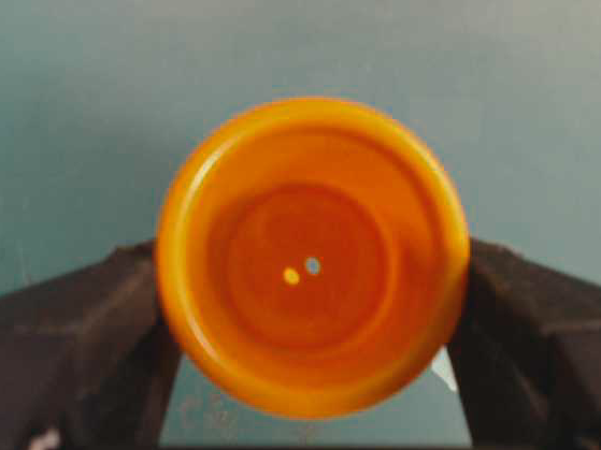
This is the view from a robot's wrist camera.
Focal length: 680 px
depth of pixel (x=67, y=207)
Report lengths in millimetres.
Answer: 250 mm.
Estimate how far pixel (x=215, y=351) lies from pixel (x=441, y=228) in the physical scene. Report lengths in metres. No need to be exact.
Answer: 0.05 m.
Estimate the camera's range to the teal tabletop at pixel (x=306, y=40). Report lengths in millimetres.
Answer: 263 mm.
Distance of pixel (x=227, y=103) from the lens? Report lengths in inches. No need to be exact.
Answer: 10 in.
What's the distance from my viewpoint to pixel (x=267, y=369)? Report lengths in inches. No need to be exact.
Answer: 5 in.
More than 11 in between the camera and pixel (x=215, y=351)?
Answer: Nope.
